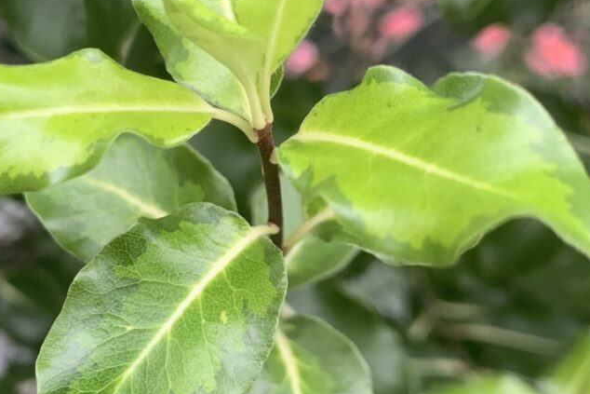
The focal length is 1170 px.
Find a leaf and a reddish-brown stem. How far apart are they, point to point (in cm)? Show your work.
Leaf: at (19, 115), depth ≈ 15.1 cm
Reddish-brown stem: at (272, 181), depth ≈ 16.4 cm
Gap across the image ≈ 3.4 cm
Depth gap = 16.4 - 15.1 = 1.3 cm
Straight-line distance = √(gap across the image² + depth gap²) = √(3.4² + 1.3²) = 3.6 cm
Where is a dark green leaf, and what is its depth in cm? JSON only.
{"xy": [159, 341], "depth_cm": 14.8}
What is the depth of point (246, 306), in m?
0.15
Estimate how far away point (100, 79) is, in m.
0.15
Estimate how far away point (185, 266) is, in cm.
15.3
